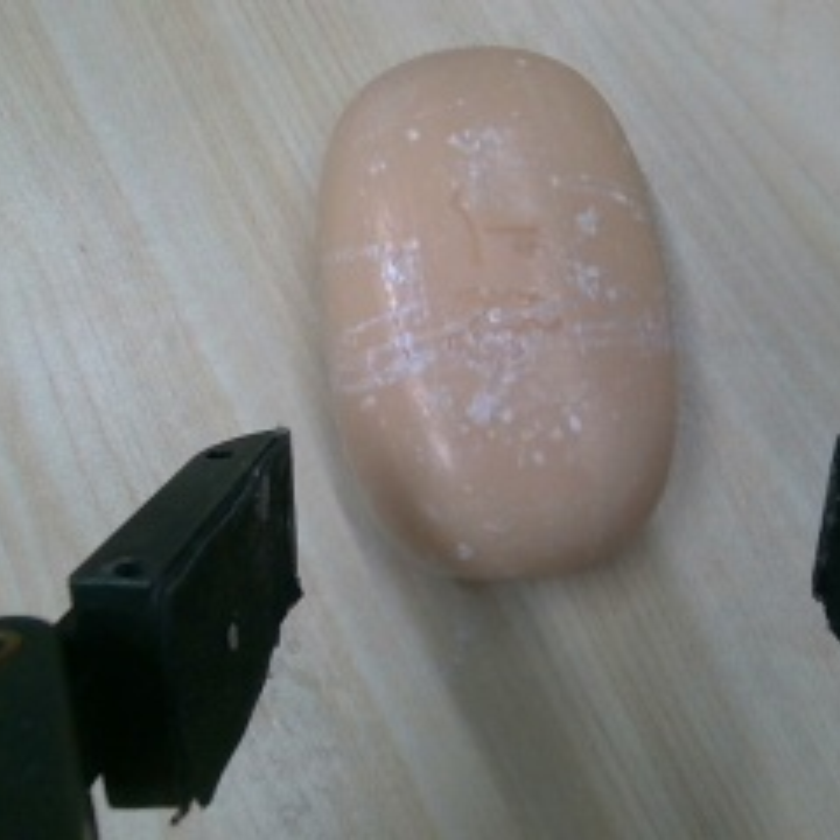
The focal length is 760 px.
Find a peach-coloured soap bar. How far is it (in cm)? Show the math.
Pixel: (495, 288)
Opposite edges: (463, 49), (528, 570)
Size in the image = sqrt((528 - 463)^2 + (570 - 49)^2) = 525 px
True size: about 8.9 cm
Depth = focal length * true size / size in the image = 760 * 8.9 / 525 = 12.9 cm
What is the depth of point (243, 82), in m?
0.152
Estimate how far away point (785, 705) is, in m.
0.137
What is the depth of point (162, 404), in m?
0.143
